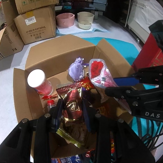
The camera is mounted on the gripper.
**Question:** i need the depth for the maroon chocolate pouch located at (73, 106)
I need it in cm. No need to be exact.
**Answer:** 12

**Question:** From the camera, how far is the open cardboard box located at (60, 56)? I need it in cm. No need to be exact.
**Answer:** 21

**Question:** From this vantage point, how far off is the spot at pixel (68, 44)? I need it in cm. No need to be exact.
**Answer:** 23

